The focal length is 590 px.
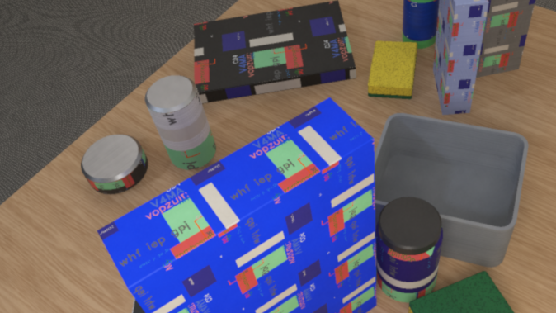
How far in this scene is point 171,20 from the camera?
2.414 m

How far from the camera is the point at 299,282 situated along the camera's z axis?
514mm

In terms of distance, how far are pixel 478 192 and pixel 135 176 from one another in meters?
0.447

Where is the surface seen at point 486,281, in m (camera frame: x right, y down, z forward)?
(0.222, 0.133, 0.621)

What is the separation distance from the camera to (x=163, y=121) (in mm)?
740

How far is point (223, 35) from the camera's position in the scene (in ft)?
3.143

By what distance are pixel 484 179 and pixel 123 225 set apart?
1.608 feet

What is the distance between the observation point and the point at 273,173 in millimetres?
428

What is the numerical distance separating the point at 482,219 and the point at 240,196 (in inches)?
15.62

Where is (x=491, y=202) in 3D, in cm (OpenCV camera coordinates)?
(26.1, 5.6, 71.6)

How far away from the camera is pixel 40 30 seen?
2492 millimetres

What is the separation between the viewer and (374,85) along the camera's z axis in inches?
33.04

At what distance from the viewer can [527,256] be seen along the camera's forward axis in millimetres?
668

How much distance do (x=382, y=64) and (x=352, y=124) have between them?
440 mm

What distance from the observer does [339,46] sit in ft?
2.962

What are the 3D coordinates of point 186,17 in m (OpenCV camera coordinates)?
(-0.368, -0.560, 2.411)
